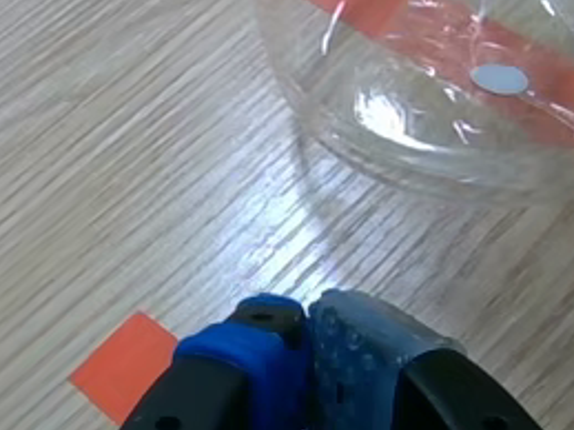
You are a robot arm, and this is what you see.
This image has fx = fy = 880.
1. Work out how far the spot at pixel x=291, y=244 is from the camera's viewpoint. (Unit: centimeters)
17.4 centimeters
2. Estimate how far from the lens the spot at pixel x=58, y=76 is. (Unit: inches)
8.5 inches
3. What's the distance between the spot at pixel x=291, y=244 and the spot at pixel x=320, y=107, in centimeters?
3.6 centimeters
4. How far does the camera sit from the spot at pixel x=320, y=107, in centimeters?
19.3 centimeters
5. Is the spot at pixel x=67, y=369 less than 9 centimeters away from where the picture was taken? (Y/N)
N
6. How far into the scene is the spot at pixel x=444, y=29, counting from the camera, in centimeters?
20.0 centimeters
